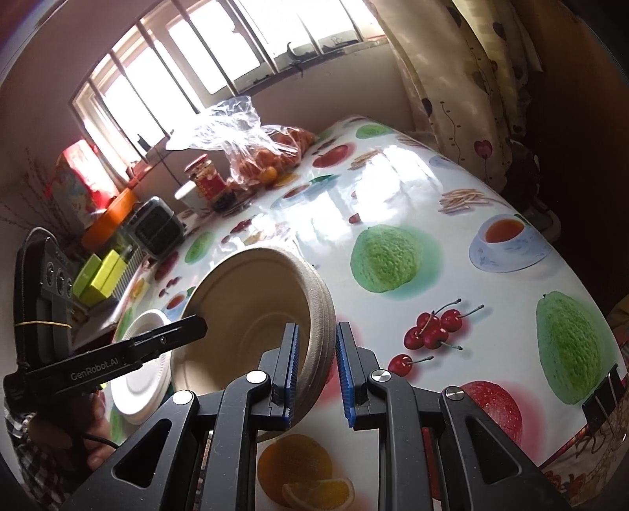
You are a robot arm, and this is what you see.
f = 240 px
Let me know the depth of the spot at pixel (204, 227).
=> 0.514 meters.
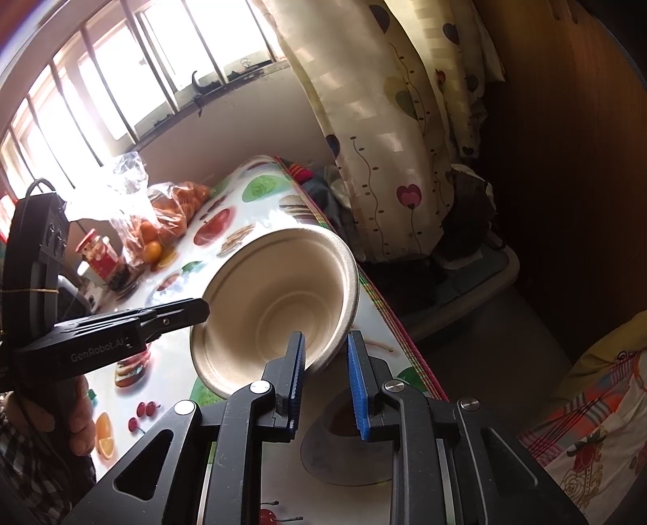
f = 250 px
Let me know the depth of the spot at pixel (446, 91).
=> 0.462 meters.
